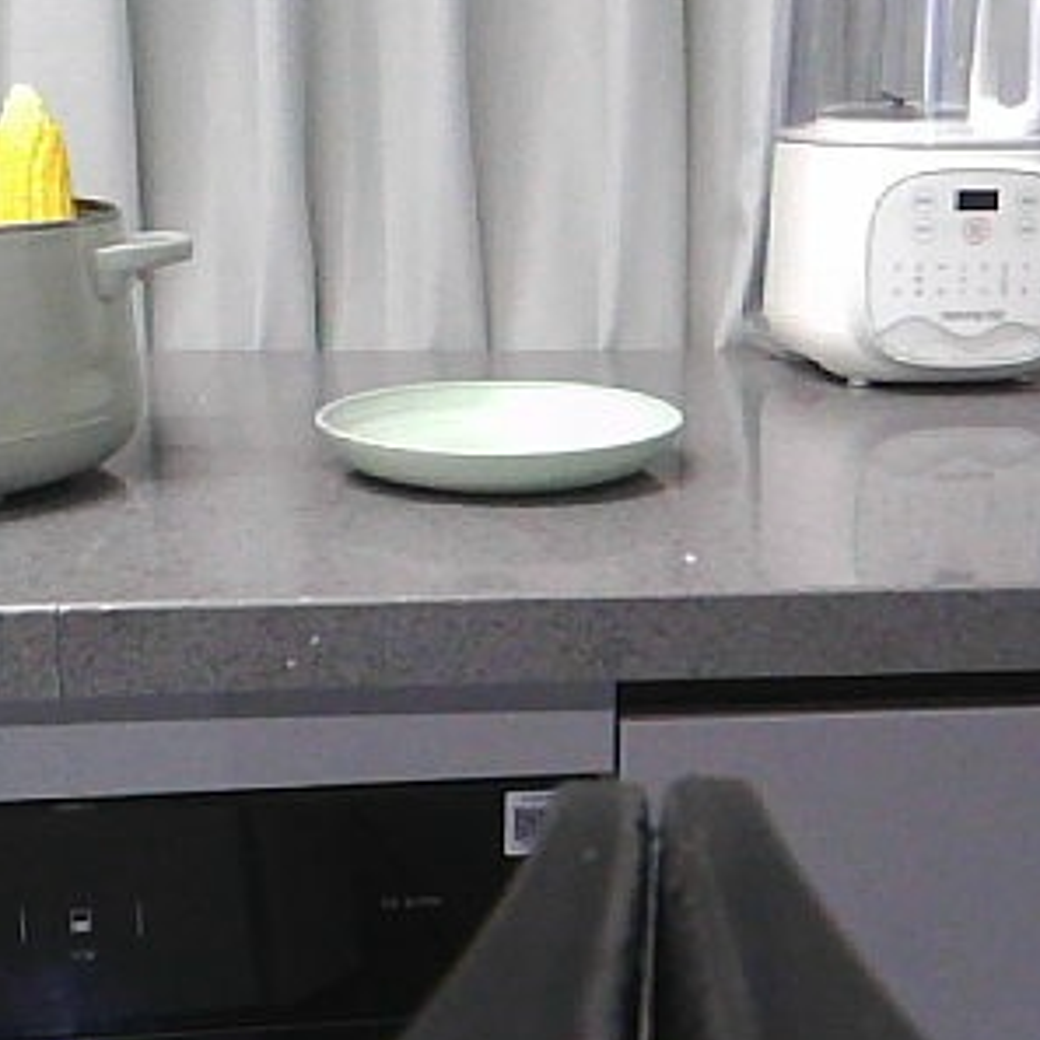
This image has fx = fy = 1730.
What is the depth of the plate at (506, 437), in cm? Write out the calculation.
True span ≈ 18.0 cm
Endpoints: (327, 437), (674, 437)
Apparent span = 674 − 327 = 347 px
Depth = focal length × true span / apparent span = 1730 × 18.0 / 347 = 89.7 cm
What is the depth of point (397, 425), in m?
0.969
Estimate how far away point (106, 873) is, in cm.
75.0
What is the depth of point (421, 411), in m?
0.987
